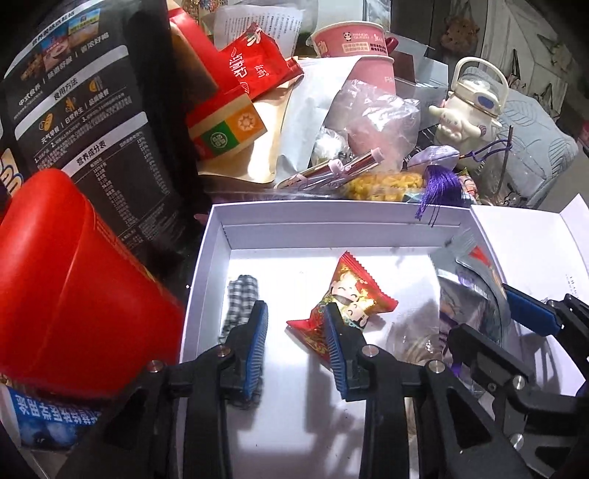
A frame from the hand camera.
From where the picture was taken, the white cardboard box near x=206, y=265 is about 142 millimetres away.
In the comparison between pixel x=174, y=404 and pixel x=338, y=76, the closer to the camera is pixel x=174, y=404.
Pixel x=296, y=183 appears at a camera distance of 170 millimetres.
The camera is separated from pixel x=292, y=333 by 157 millimetres.
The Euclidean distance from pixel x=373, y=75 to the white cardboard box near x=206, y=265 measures 225 millimetres.
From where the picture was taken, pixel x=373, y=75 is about 161 millimetres away.
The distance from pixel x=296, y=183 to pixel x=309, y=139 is 41 millimetres.
